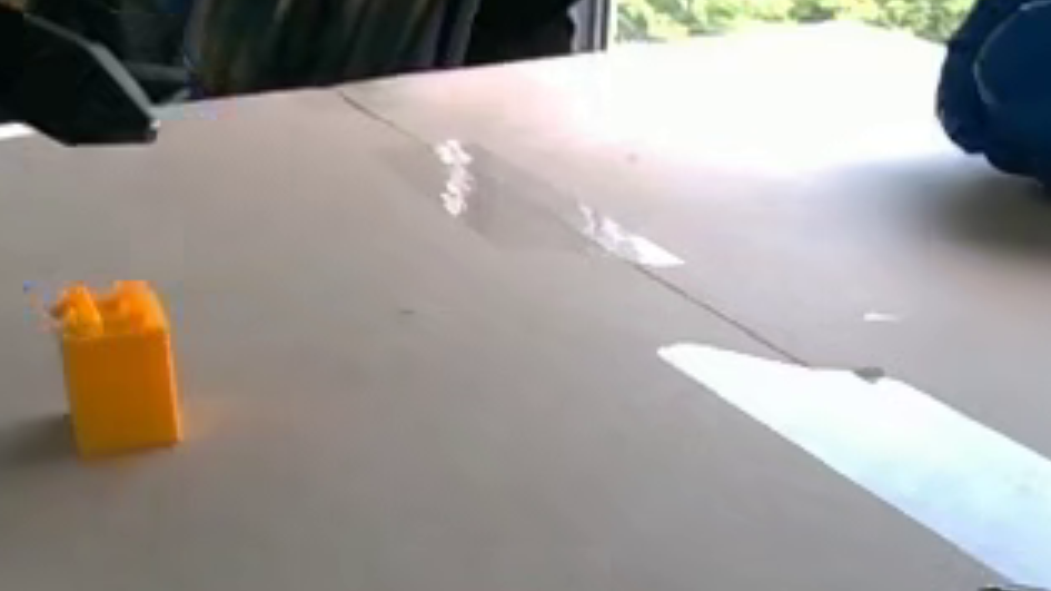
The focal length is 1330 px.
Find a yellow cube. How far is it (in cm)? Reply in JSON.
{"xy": [118, 345], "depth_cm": 37.0}
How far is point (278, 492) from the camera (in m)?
0.365
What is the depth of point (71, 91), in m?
0.390
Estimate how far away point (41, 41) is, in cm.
38.6
